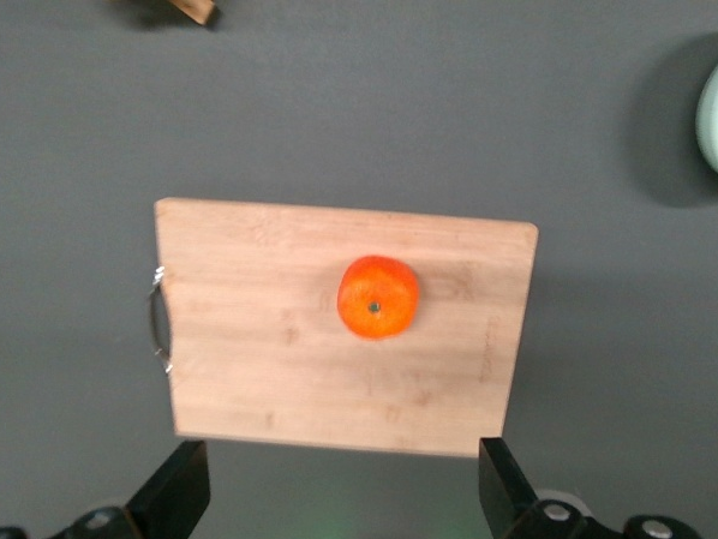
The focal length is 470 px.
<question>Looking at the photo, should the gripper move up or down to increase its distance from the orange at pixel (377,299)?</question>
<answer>down</answer>
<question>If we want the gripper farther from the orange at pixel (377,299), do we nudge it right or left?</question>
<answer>left</answer>
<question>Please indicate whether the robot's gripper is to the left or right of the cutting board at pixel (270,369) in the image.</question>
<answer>right</answer>
